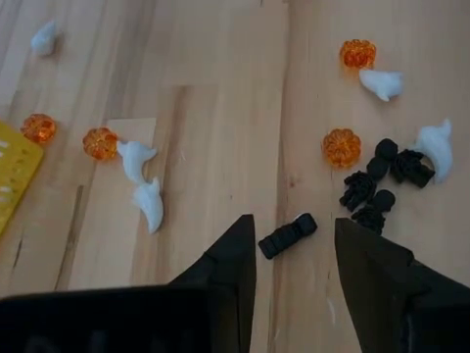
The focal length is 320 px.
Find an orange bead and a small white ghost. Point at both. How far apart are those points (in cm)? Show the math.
Orange bead: at (341, 142), depth: about 18.9 cm
Small white ghost: at (382, 82), depth: about 19.2 cm
Gap across the image: about 4.5 cm
Depth gap = 19.2 - 18.9 = 0.3 cm
Straight-line distance = sqrt(gap across the image^2 + depth gap^2) = sqrt(4.5^2 + 0.3^2) = 4.5 cm
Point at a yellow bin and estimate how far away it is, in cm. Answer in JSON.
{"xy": [3, 155], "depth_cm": 20.7}
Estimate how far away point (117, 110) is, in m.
0.24
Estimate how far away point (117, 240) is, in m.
0.21
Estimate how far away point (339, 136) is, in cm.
19.0
